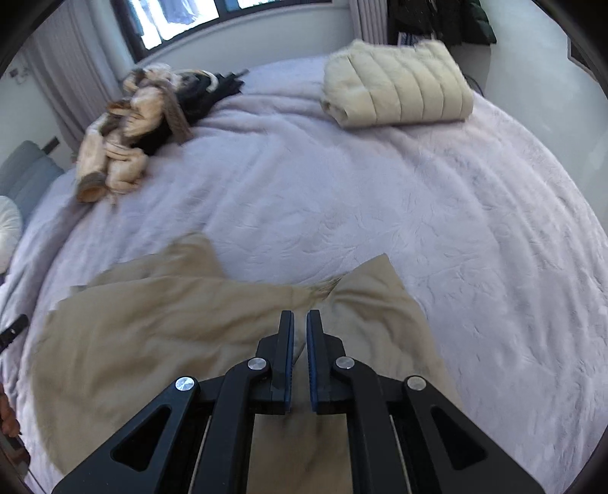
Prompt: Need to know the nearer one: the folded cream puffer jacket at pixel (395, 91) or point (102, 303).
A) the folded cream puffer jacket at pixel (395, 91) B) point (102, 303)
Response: B) point (102, 303)

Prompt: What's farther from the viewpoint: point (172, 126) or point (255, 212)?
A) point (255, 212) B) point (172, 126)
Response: B) point (172, 126)

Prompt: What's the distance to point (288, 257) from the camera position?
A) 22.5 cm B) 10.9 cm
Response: A) 22.5 cm

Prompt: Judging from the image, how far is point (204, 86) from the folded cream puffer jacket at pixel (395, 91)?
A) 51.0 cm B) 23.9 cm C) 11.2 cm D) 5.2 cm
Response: A) 51.0 cm

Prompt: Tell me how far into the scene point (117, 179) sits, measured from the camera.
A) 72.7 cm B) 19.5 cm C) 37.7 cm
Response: C) 37.7 cm

